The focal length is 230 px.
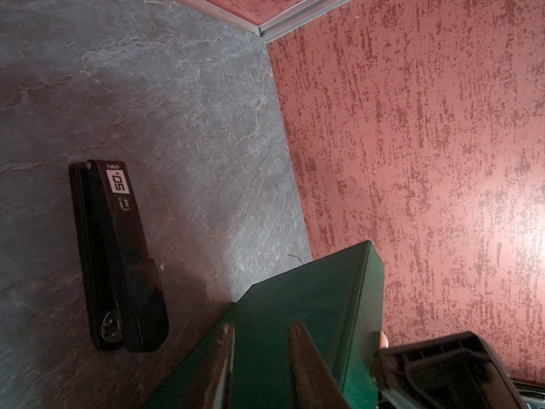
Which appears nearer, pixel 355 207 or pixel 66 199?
pixel 66 199

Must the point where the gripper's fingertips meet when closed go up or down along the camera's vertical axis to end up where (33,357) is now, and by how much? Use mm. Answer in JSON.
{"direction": "down", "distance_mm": 50}

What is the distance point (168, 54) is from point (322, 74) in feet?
1.361

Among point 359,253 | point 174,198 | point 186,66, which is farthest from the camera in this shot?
point 186,66

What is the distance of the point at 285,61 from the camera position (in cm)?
60.2

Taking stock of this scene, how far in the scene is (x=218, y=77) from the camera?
0.369m

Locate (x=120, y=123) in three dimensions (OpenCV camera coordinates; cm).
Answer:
(-15.1, -7.5, 21.9)

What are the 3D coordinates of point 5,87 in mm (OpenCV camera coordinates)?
(-187, -76, 150)

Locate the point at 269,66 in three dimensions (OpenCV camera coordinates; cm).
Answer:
(-0.8, -31.0, 55.0)

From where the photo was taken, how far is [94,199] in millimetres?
175

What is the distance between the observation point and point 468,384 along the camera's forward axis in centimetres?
12.9

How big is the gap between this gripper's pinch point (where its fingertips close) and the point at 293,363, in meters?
0.017

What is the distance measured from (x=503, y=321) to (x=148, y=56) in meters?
0.952

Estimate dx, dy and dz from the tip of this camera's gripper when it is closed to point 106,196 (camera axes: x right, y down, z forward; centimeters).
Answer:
(-12.2, -5.5, 7.4)

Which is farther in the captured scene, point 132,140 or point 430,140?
point 430,140

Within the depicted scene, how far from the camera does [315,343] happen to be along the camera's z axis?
149 millimetres

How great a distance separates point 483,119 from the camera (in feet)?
1.647

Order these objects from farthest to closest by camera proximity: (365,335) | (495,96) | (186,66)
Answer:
(495,96) > (186,66) > (365,335)

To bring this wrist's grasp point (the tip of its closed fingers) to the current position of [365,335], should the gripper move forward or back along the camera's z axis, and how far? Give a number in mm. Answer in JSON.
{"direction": "forward", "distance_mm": 50}

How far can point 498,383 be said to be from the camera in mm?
125

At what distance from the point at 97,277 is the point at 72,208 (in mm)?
57

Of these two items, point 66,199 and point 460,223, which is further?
point 460,223

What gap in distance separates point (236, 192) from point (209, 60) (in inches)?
7.78

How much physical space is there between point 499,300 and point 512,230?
0.628ft

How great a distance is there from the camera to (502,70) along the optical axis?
18.34 inches

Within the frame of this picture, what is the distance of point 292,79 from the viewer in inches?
24.12

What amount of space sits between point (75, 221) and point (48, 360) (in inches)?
3.78
